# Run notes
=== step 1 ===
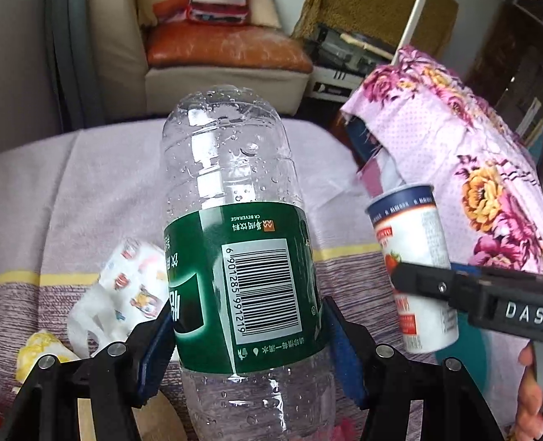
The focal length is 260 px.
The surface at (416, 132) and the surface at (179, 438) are 25 in apart.
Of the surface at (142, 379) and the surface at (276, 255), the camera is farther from the surface at (276, 255).
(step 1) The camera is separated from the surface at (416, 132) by 19 in.
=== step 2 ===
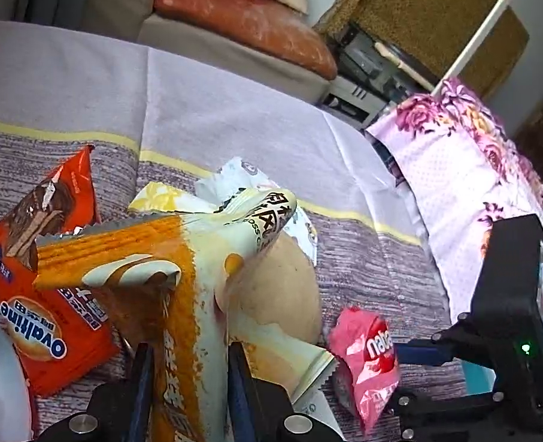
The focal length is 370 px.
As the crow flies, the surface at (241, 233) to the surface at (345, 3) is 67 in.
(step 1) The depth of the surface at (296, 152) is 12 in.
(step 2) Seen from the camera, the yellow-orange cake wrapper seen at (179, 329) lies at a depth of 4 in.
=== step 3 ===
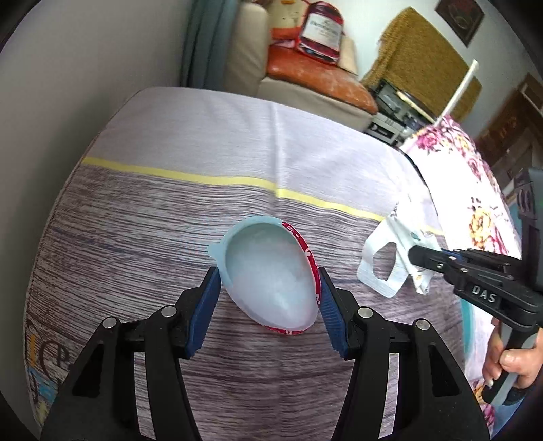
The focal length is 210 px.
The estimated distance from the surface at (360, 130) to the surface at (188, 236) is 45 in.
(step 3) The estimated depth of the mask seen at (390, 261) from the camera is 8 in.
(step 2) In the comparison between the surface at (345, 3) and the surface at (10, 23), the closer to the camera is the surface at (10, 23).
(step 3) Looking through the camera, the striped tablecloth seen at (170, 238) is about 6 in away.
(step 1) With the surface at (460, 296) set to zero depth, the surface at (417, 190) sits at 2 in.
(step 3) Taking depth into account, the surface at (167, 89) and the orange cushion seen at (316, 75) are 32 in apart.
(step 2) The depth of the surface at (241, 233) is 4 in.
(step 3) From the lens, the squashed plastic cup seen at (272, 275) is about 4 in away.
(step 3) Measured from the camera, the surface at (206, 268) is 6 in away.
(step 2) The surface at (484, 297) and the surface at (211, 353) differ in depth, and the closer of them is the surface at (211, 353).
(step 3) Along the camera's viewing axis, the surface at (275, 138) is 10 in out.
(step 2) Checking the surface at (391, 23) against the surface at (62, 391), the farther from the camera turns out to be the surface at (391, 23).
